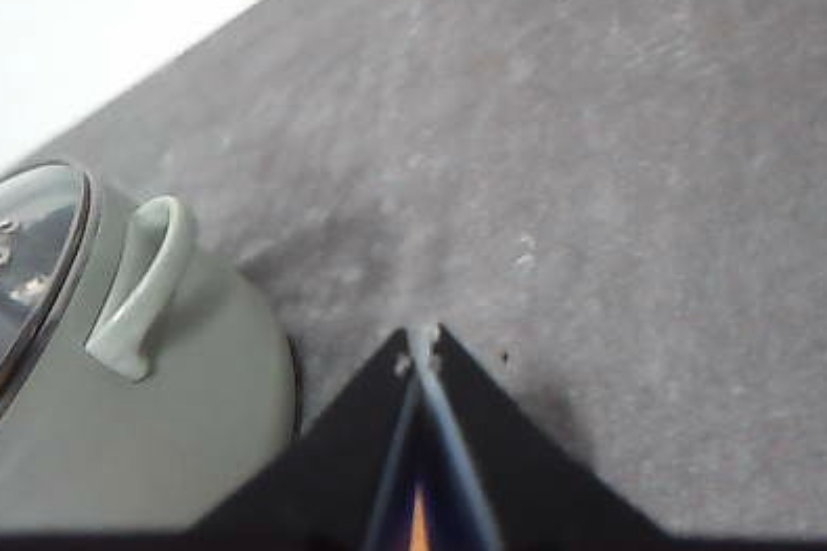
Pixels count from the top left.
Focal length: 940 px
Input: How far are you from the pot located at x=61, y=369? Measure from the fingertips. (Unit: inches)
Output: Approximately 9.0 in
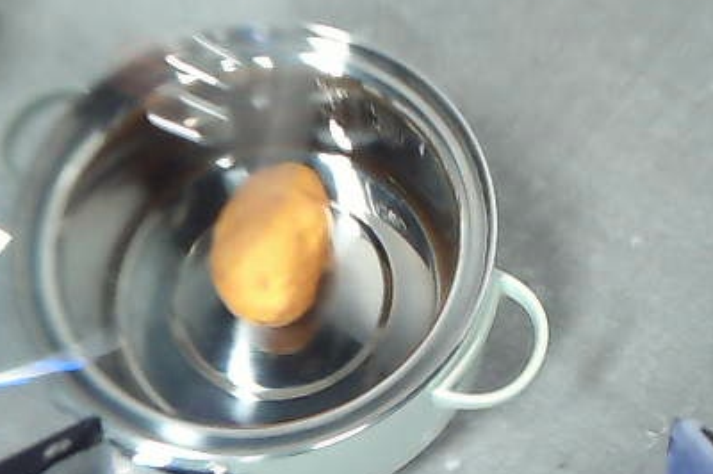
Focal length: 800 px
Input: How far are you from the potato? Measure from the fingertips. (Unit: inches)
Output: Approximately 11.8 in
